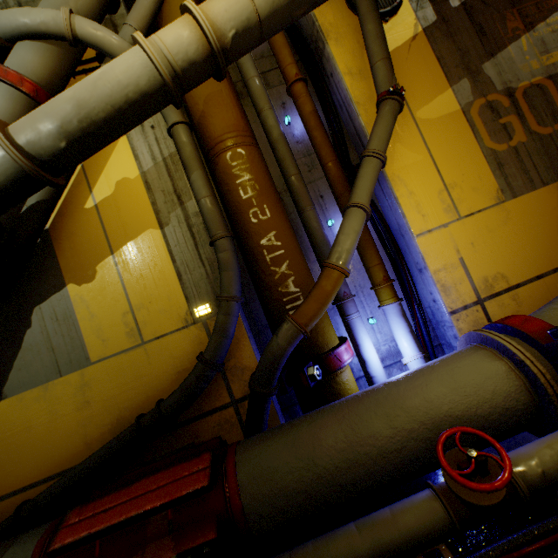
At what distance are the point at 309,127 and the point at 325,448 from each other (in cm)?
374

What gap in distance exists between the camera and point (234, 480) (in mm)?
2137

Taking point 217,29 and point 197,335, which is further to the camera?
point 197,335

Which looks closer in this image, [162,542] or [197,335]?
[162,542]

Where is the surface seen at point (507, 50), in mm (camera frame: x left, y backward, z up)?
(-3172, -3867, 3172)

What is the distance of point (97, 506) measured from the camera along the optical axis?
2252 mm

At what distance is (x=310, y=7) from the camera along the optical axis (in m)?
2.85

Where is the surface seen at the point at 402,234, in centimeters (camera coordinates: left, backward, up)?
(-168, -380, 60)

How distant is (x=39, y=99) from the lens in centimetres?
305

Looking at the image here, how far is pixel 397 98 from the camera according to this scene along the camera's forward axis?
3.29m

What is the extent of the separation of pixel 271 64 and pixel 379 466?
526 centimetres

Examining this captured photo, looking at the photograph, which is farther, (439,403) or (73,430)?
(73,430)

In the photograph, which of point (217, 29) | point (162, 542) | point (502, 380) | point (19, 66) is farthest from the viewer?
point (19, 66)

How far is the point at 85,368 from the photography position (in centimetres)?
337

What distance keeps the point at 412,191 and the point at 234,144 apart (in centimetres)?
236

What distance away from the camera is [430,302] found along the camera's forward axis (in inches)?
148

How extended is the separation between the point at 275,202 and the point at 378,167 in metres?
1.29

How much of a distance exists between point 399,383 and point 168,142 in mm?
3884

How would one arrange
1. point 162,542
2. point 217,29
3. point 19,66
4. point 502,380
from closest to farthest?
point 162,542, point 502,380, point 217,29, point 19,66

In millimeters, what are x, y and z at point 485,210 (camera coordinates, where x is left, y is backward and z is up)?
(-2683, -3631, 891)

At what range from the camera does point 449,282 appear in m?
3.53

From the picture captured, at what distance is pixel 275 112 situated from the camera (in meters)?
3.82

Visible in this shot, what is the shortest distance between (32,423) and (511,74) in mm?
7604
